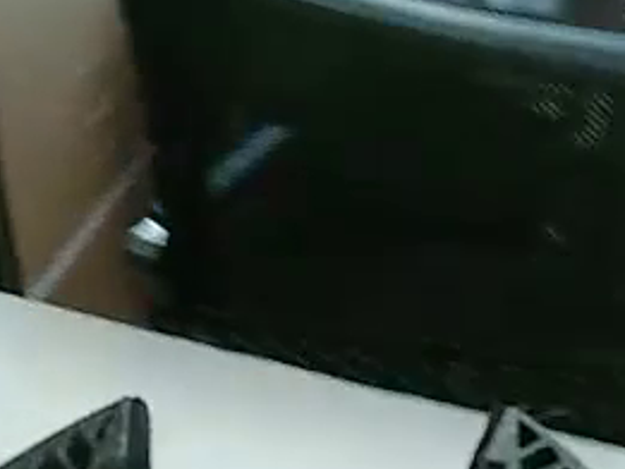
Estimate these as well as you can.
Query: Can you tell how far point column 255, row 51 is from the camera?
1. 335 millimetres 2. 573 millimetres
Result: 2
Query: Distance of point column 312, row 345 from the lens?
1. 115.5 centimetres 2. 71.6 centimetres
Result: 2
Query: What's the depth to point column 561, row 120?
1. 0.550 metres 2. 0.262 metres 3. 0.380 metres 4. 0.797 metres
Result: 1
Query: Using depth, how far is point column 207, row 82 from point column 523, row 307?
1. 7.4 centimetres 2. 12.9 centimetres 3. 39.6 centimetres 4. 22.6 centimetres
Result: 4
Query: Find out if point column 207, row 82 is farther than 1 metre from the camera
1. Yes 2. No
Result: 2
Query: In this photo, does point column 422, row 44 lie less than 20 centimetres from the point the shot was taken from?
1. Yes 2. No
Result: 2
